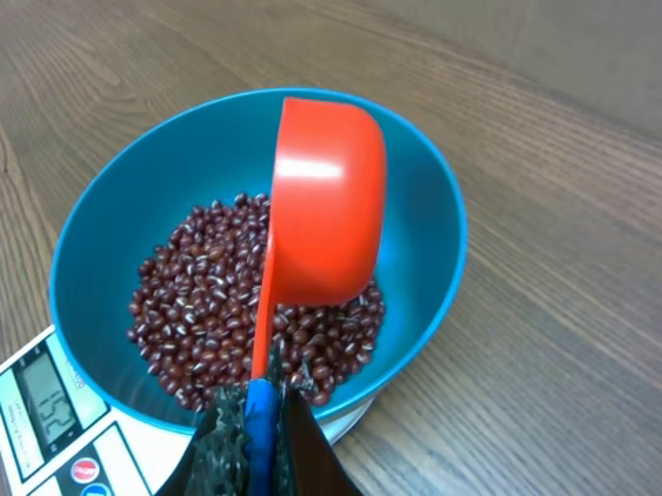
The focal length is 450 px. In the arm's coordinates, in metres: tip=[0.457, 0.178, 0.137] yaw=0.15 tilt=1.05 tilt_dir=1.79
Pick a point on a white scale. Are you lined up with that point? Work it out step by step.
White scale: pixel (77, 449)
Going straight down, the gripper lands at: (311, 495)
Error right in the picture ≈ -0.115 m
Error up in the picture ≈ 0.019 m
Picture right, in the arm's axes = (cos(yaw), sin(yaw)) = (cos(0.15), sin(0.15)) = (0.989, 0.149)
Picture up, in the arm's axes = (-sin(yaw), cos(yaw)) = (-0.149, 0.989)
Move = error right × picture right + error up × picture up = -0.115 × (0.989, 0.149) + 0.019 × (-0.149, 0.989) = (-0.117, 0.002) m
Goal = tip + move = (0.457, 0.178) + (-0.117, 0.002) = (0.340, 0.180) m
Length of the move = √((-0.117)² + 0.002²) = 0.117 m
Lined up (within 0.02 m)? 0.117 ≥ 0.02, so no
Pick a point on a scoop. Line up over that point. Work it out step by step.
Scoop: pixel (328, 172)
Going straight down, the gripper lands at: (311, 495)
Error right in the picture ≈ 0.016 m
Error up in the picture ≈ 0.053 m
Picture right, in the arm's axes = (cos(yaw), sin(yaw)) = (cos(0.15), sin(0.15)) = (0.989, 0.149)
Picture up, in the arm's axes = (-sin(yaw), cos(yaw)) = (-0.149, 0.989)
Move = error right × picture right + error up × picture up = 0.016 × (0.989, 0.149) + 0.053 × (-0.149, 0.989) = (0.008, 0.055) m
Goal = tip + move = (0.457, 0.178) + (0.008, 0.055) = (0.465, 0.233) m
Length of the move = √(0.008² + 0.055²) = 0.056 m
Lined up before the move (within 0.02 m)? 0.056 ≥ 0.02, so no
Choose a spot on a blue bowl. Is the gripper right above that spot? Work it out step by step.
Blue bowl: pixel (197, 160)
Going straight down, the gripper lands at: (311, 495)
Error right in the picture ≈ -0.051 m
Error up in the picture ≈ 0.153 m
Picture right, in the arm's axes = (cos(yaw), sin(yaw)) = (cos(0.15), sin(0.15)) = (0.989, 0.149)
Picture up, in the arm's axes = (-sin(yaw), cos(yaw)) = (-0.149, 0.989)
Move = error right × picture right + error up × picture up = -0.051 × (0.989, 0.149) + 0.153 × (-0.149, 0.989) = (-0.073, 0.144) m
Goal = tip + move = (0.457, 0.178) + (-0.073, 0.144) = (0.384, 0.322) m
Length of the move = √((-0.073)² + 0.144²) = 0.161 m
Lined up (within 0.02 m)? 0.161 ≥ 0.02, so no
